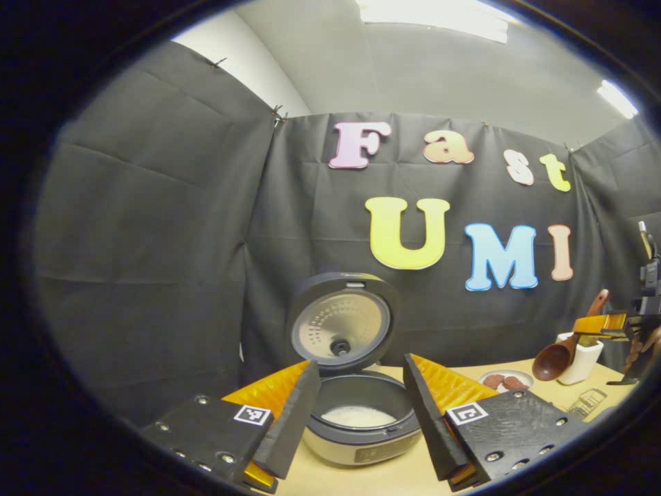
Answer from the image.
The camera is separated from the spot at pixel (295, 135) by 109.5cm.
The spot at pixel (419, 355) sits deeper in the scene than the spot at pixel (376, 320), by 31.0cm.
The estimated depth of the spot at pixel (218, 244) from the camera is 81.9cm.
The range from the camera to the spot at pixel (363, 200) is 91.8cm.
